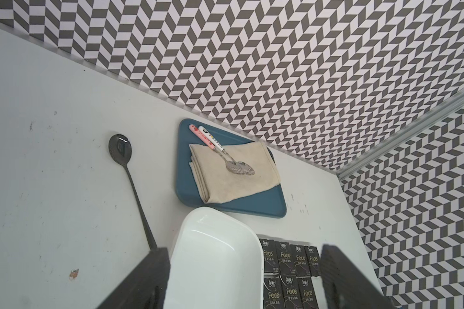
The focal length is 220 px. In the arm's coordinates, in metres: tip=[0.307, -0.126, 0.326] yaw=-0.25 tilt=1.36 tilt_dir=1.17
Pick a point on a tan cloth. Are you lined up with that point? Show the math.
Tan cloth: at (221, 185)
Spot straight below the gripper: below the picture
Offset right in the picture ≈ 0.168 m
Offset up in the picture ≈ 0.244 m
Picture right, in the arm's axes = (cos(yaw), sin(yaw)) = (cos(-0.25), sin(-0.25)) = (0.969, -0.247)
Picture up, in the arm's axes = (-sin(yaw), cos(yaw)) = (0.247, 0.969)
Move = offset right × picture right + offset up × picture up = 0.168 × (0.969, -0.247) + 0.244 × (0.247, 0.969) = (0.223, 0.195) m
Goal = tip + move = (0.307, -0.126) + (0.223, 0.195) = (0.530, 0.069) m
Length of the move = √(0.223² + 0.195²) = 0.296 m
Lined up (within 0.02 m)? 0.296 ≥ 0.02, so no
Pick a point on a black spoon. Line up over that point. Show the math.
Black spoon: at (119, 146)
Spot straight below the gripper: below the picture
Offset right in the picture ≈ -0.056 m
Offset up in the picture ≈ 0.249 m
Picture right, in the arm's axes = (cos(yaw), sin(yaw)) = (cos(-0.25), sin(-0.25)) = (0.969, -0.247)
Picture up, in the arm's axes = (-sin(yaw), cos(yaw)) = (0.247, 0.969)
Move = offset right × picture right + offset up × picture up = -0.056 × (0.969, -0.247) + 0.249 × (0.247, 0.969) = (0.007, 0.255) m
Goal = tip + move = (0.307, -0.126) + (0.007, 0.255) = (0.314, 0.129) m
Length of the move = √(0.007² + 0.255²) = 0.255 m
Lined up already (within 0.02 m)? 0.255 ≥ 0.02, so no
